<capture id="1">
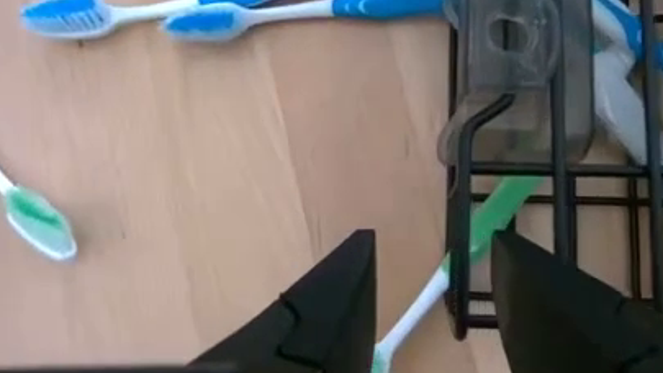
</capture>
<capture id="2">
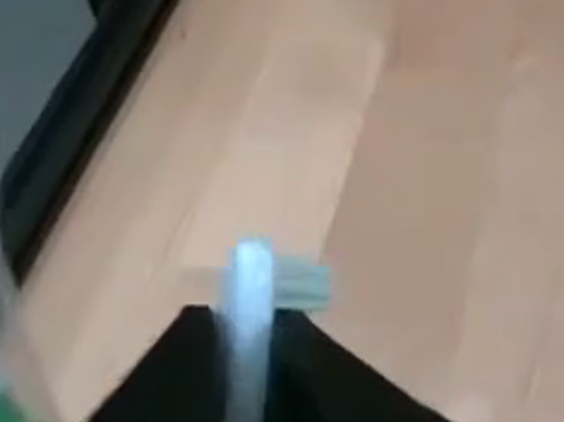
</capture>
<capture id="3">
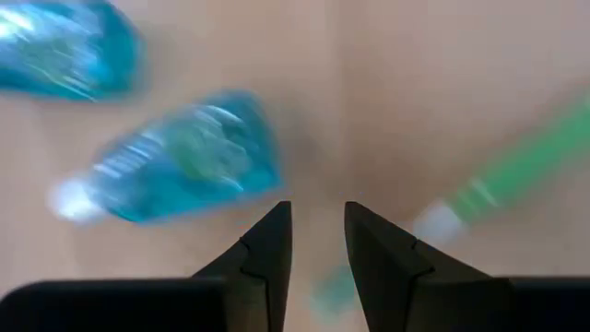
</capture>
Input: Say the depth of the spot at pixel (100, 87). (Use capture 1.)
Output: 218mm.
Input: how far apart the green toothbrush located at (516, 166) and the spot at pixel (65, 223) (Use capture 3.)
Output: roughly 196mm
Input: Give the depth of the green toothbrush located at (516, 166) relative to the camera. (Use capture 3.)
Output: Its depth is about 100mm.
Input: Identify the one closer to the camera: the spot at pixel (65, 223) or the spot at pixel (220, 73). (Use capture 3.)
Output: The spot at pixel (220, 73) sits closer.
